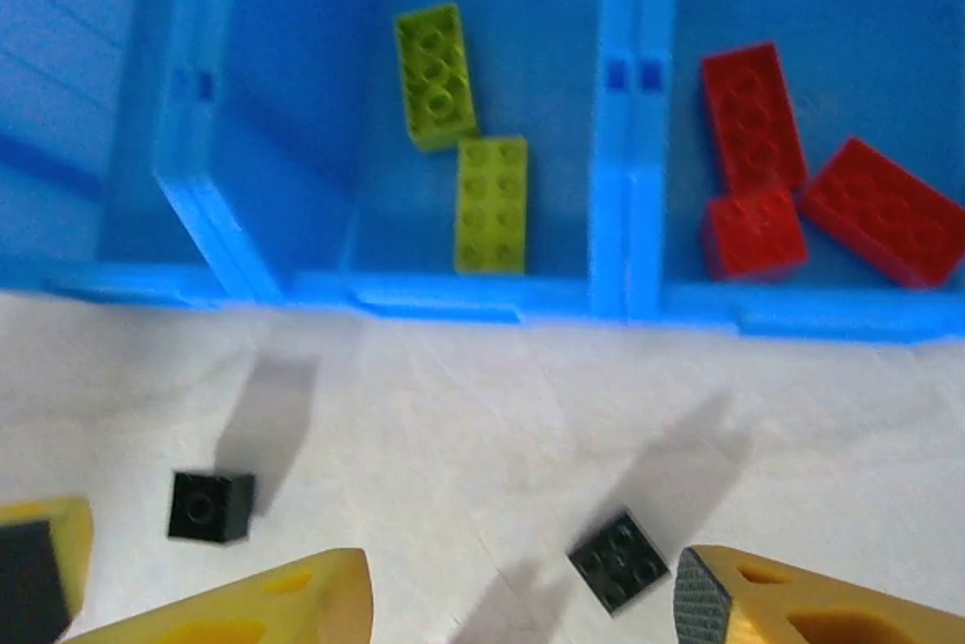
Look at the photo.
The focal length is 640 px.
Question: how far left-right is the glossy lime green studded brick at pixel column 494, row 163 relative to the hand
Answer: My estimate is 1.2 centimeters to the left.

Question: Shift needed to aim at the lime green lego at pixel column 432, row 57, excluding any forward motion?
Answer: Slide 4.1 centimeters to the left and 5.9 centimeters up.

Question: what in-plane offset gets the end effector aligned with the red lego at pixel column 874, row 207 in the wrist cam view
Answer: 14.3 centimeters to the right and 0.7 centimeters up to line up with the red lego at pixel column 874, row 207.

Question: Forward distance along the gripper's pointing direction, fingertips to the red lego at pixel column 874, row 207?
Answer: Around 18.7 centimeters forward.

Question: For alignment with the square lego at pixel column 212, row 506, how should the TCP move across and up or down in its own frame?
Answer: To line the gripper up with the square lego at pixel column 212, row 506 in its own frame, it should move 14.4 centimeters to the left and 12.9 centimeters down.

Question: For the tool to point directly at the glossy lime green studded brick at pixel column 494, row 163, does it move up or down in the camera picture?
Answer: Needs to go up.

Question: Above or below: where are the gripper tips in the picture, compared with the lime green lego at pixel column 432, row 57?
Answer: In the picture, the gripper tips are below the lime green lego at pixel column 432, row 57.

